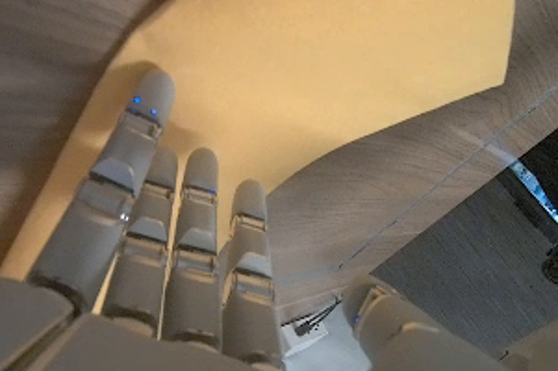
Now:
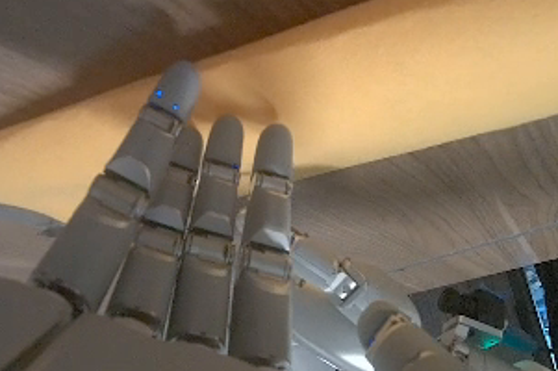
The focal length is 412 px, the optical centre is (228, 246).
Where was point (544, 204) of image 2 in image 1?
[494, 110]
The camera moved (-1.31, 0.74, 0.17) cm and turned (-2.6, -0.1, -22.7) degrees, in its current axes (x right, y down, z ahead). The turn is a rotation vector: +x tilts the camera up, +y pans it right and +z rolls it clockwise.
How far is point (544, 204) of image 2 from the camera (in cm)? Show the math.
In image 1: (494, 110)
Lens distortion: small, but non-square pixels can throw off triangulation
Depth by eye ≈ 40.4 cm
